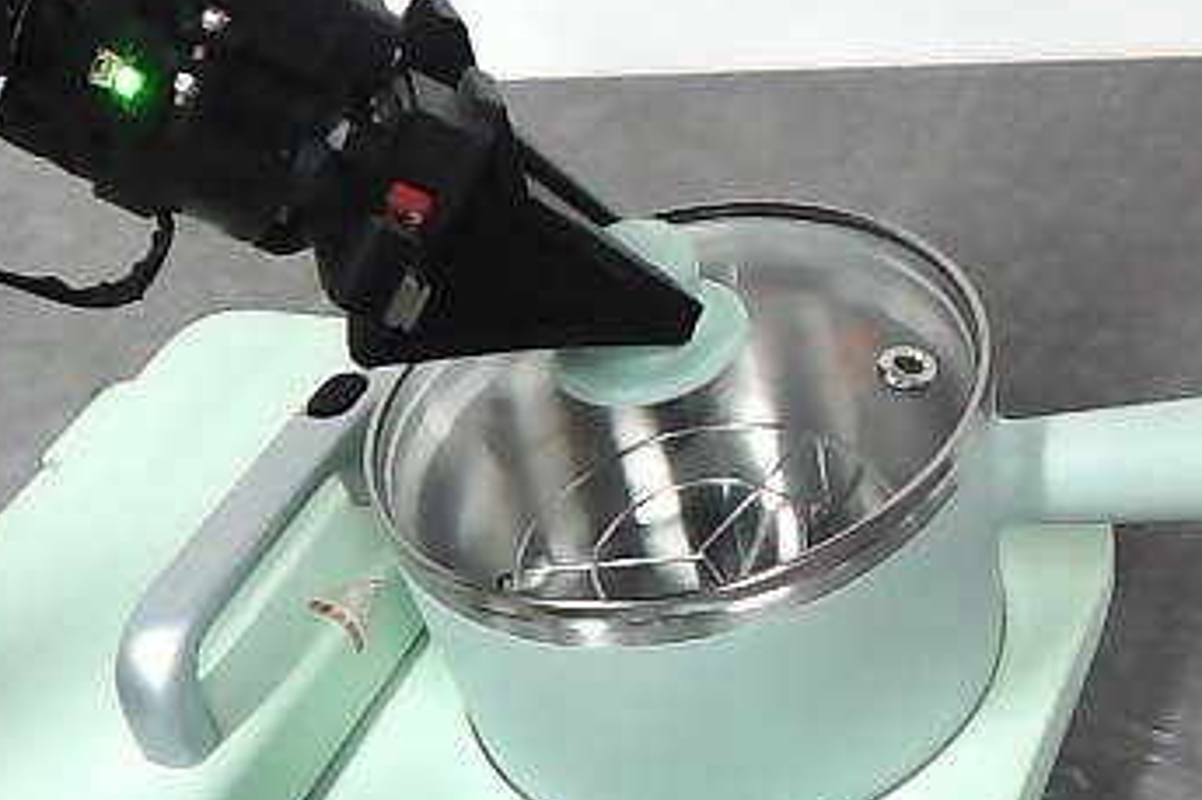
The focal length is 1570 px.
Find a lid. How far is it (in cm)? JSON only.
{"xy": [854, 365], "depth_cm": 37.8}
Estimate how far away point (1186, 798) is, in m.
0.439
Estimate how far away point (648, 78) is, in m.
0.829
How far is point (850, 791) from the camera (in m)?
0.397
